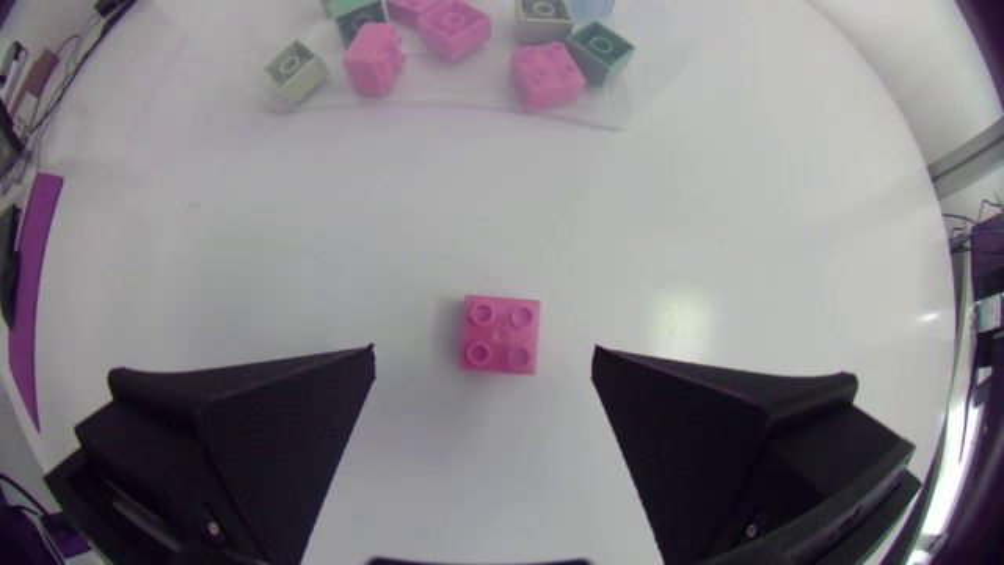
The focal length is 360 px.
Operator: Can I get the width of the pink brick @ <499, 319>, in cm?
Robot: 3.1cm.
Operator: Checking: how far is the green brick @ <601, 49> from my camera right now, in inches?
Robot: 6.7in.
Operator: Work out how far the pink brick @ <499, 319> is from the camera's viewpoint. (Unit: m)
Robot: 0.144m.
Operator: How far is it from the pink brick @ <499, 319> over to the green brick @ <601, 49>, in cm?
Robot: 15.9cm.
